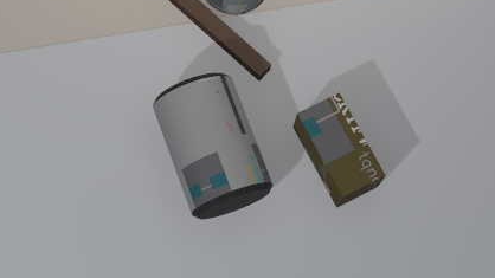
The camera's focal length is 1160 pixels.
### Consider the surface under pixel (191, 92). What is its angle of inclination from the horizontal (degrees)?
7

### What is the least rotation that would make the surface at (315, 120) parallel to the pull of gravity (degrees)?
90

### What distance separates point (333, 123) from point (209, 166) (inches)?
4.7

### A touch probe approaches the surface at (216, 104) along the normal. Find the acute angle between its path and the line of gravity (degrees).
19

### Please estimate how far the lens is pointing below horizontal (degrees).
75

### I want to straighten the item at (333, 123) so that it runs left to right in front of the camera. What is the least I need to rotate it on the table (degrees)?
63

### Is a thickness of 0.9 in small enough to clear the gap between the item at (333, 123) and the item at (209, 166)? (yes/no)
yes

